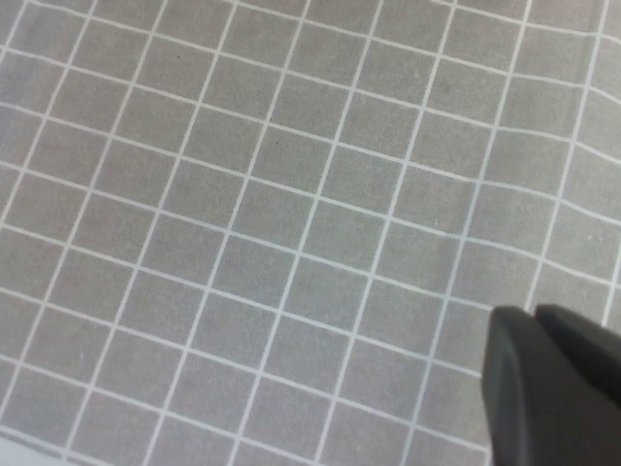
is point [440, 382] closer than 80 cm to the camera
yes
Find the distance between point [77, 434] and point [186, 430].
6.7 cm
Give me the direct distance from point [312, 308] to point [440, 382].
8.8 cm
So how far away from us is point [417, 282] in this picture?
36.5 cm
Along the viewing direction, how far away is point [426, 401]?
35.0 cm
